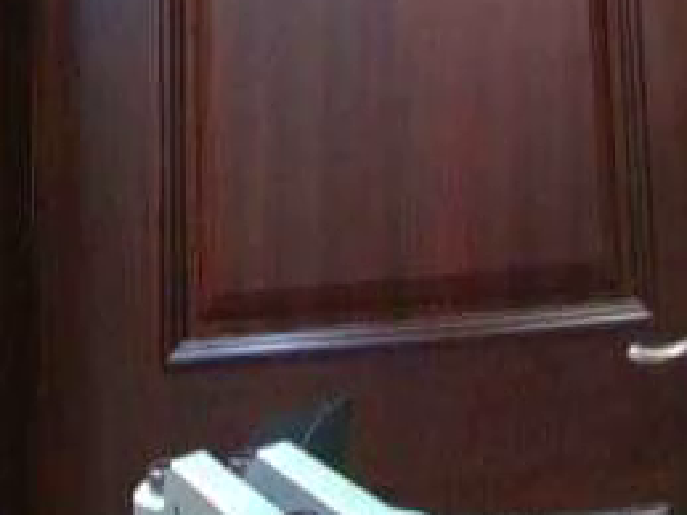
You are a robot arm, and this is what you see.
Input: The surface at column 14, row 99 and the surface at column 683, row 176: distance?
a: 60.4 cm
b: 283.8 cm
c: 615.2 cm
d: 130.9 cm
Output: a
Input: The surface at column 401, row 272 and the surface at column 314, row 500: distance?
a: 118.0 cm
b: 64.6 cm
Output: b
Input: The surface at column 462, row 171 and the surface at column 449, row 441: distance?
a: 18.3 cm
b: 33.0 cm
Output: a
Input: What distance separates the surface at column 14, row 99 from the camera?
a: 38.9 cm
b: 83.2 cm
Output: b
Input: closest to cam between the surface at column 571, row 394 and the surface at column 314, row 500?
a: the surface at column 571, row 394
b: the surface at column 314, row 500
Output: b
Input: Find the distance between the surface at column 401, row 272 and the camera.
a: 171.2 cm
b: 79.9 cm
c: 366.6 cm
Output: b
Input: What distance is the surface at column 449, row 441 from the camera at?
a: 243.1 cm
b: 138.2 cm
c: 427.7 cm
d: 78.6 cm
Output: d
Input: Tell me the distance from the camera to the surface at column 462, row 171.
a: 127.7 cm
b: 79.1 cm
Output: b
